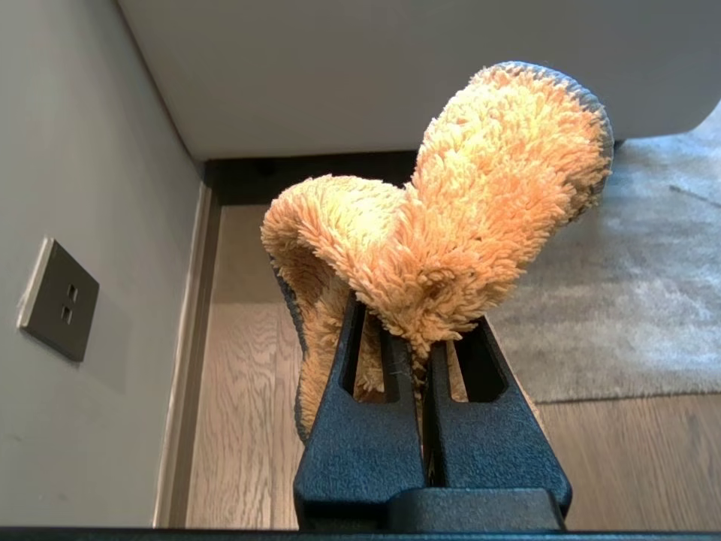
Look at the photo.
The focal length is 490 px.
Prompt: the camera and the floor at x=242, y=391 less than 400 mm apart? Yes or no?
Response: no

Prompt: Measure the straight-line distance from point x=650, y=516 to the floor at x=242, y=391. Report lengths in millimetres.
Response: about 607 mm

Prompt: Camera-to-point x=146, y=476 range in millimetres?
Response: about 590 mm

Prompt: Compute the depth of point x=103, y=44 in camera coordinates. Report lengths in millimetres.
Response: about 536 mm

Prompt: Please estimate how far point x=246, y=24 lies from point x=146, y=55. Report lengths in millimetres.
Response: about 138 mm

